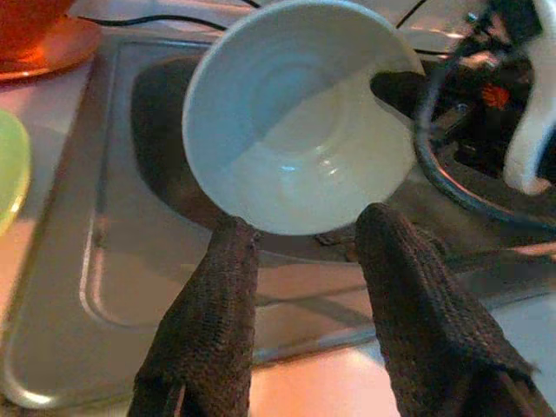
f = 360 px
Estimate the camera's range to the point at (457, 372). Use centimetres. Use a full sentence.
The distance from the camera to the point at (457, 372) is 5.5 centimetres.

Which is farther away in this picture, the point at (400, 245) or the point at (342, 87)? Use a full sentence.
As for the point at (400, 245) and the point at (342, 87), the farther away is the point at (342, 87).

Which of the point at (396, 327) and the point at (201, 234) is at the greater distance from the camera? Use a full sentence.
Out of the point at (396, 327) and the point at (201, 234), the one further from the camera is the point at (201, 234).

Depth estimate for the point at (94, 219), please. Use centimetres. Use a full sentence.
From the look of it, the point at (94, 219) is 16.3 centimetres from the camera.

Distance between the point at (457, 372) and the point at (135, 248) please
Use centimetres. Use a full sentence.
The point at (135, 248) lies at a distance from the point at (457, 372) of about 13.3 centimetres.

Find the distance between the point at (135, 248) and the camera. Use centimetres. Use a full sentence.
The point at (135, 248) is at a depth of 15.3 centimetres.

